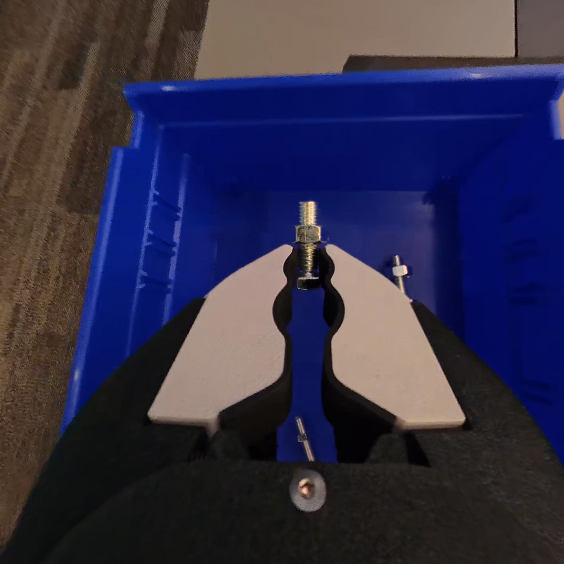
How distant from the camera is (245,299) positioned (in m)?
0.097

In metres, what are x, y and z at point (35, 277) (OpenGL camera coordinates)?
(-0.835, 0.022, -1.176)

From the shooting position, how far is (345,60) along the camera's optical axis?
0.259 meters

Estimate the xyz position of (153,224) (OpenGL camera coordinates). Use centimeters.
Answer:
(-7.1, 3.3, -18.5)

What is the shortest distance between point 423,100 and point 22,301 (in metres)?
1.396

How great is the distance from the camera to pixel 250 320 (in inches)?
3.52

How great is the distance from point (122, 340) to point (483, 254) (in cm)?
21.1

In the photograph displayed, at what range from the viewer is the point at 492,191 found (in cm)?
17.7

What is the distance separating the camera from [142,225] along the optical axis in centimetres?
17.8

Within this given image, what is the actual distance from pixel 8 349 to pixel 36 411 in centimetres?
23.3

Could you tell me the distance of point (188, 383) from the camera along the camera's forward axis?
73 millimetres

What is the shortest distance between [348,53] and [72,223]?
1.215 meters

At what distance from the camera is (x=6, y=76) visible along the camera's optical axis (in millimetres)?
1373

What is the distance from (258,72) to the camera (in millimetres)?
274

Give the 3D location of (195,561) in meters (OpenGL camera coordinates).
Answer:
(-0.011, -0.037, -0.045)

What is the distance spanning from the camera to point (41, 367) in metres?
1.112

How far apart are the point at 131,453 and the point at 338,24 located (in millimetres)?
340
